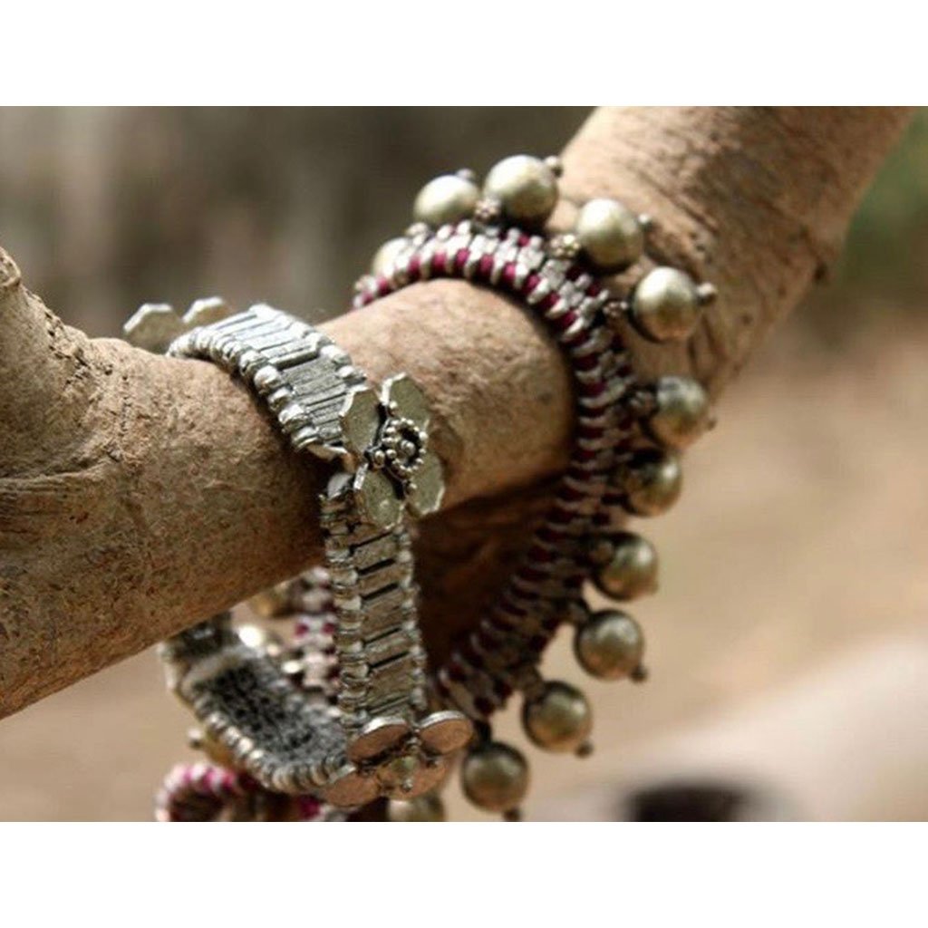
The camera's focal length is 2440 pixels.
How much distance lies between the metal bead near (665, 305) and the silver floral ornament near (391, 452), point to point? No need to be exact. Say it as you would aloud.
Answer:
five centimetres
